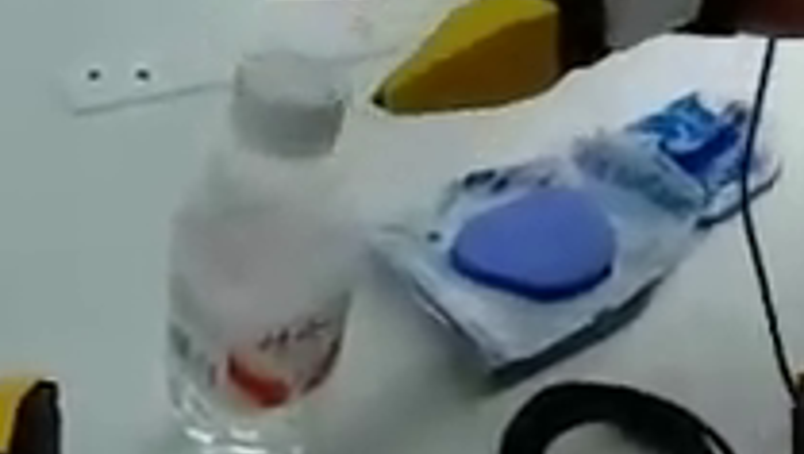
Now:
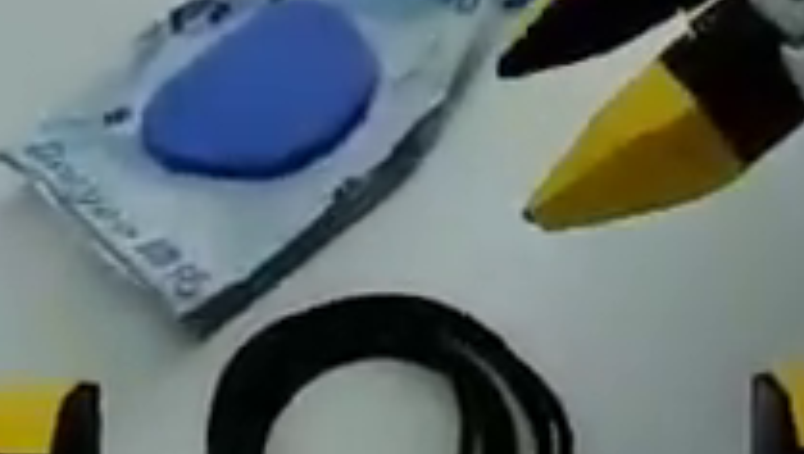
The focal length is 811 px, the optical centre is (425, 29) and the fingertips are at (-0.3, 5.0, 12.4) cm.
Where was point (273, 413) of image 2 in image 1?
[551, 438]
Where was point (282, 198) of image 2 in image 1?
[553, 312]
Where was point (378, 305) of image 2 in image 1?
[620, 391]
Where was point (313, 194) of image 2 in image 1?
[575, 314]
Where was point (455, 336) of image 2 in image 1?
[673, 417]
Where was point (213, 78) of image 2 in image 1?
[500, 227]
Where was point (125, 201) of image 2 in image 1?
[444, 292]
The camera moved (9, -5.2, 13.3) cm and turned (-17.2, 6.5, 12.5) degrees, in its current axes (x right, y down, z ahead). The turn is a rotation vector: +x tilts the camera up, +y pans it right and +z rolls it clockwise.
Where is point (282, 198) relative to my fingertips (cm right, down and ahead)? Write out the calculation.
In image 1: (553, 312)
Lens distortion: too large to triangulate
Depth by eye ≈ 29.0 cm
Right of the camera ≈ -5.2 cm
Down from the camera ≈ 6.2 cm
From the fingertips = (right, down, depth) - fingertips = (-5.2, 6.2, 29.0) - (-0.3, 5.0, 12.4) = (-4.9, 1.2, 16.6) cm
Between the fingers? no
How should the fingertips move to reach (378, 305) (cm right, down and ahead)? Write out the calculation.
In image 1: (620, 391)
Lens distortion: too large to triangulate
Depth by eye ≈ 26.0 cm
Right of the camera ≈ -1.6 cm
Down from the camera ≈ 9.3 cm
From the fingertips = (right, down, depth) - fingertips = (-1.6, 9.3, 26.0) - (-0.3, 5.0, 12.4) = (-1.3, 4.3, 13.6) cm
Between the fingers? no
